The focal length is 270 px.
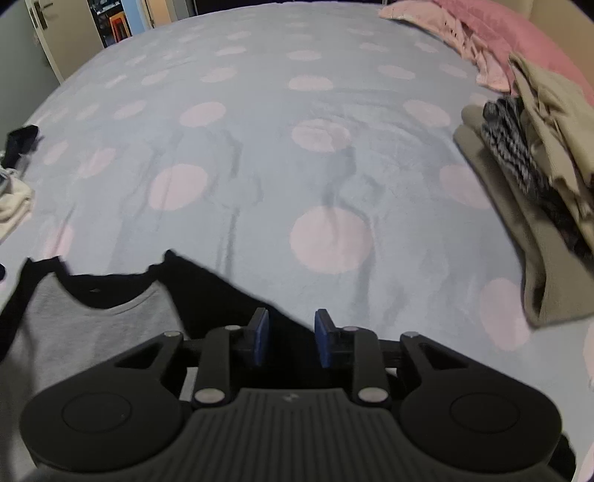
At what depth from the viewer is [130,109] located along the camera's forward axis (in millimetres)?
405

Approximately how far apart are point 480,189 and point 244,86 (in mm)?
384

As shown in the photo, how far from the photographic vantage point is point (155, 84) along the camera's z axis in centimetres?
45.1

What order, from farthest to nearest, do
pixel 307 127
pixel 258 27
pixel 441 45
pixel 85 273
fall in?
pixel 258 27, pixel 441 45, pixel 307 127, pixel 85 273

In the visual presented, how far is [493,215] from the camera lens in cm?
24.2

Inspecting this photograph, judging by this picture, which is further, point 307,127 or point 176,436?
point 307,127

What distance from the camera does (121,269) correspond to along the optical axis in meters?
0.233

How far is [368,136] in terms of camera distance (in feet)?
1.017

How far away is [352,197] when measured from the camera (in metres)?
0.262

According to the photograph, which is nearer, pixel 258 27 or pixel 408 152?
pixel 408 152

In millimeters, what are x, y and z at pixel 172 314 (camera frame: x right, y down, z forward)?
(-88, 48, 185)

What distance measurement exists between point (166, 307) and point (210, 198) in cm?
12.7

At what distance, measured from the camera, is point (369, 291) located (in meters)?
0.213

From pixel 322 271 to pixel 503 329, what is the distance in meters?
0.175

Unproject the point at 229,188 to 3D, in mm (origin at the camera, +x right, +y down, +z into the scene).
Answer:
(-64, -63, 276)

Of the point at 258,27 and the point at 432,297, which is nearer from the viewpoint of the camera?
the point at 432,297

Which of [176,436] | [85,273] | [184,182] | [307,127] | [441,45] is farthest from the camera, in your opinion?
[441,45]

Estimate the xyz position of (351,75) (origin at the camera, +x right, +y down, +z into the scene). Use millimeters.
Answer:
(104, -303, 402)

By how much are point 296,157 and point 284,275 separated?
14.3 cm

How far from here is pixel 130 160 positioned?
31.8cm

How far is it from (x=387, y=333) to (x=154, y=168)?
0.314m

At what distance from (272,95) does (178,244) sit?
27.4 centimetres

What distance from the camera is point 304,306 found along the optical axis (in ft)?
0.688
